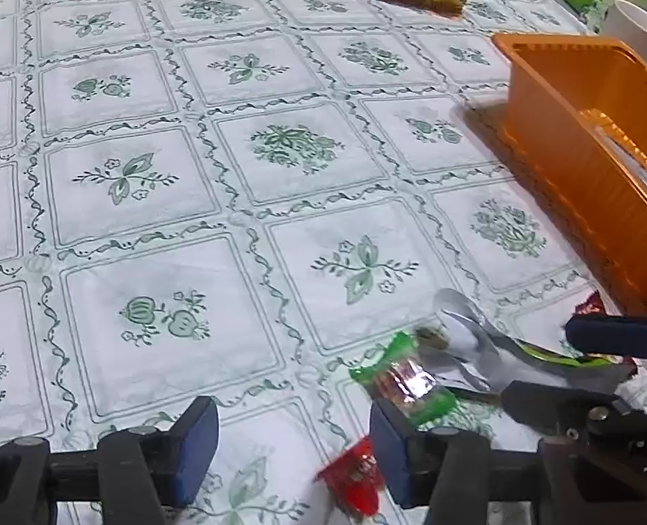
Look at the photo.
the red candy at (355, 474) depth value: 185 millimeters.
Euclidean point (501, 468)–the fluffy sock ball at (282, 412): Fluffy sock ball not found.
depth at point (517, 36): 317 millimeters.
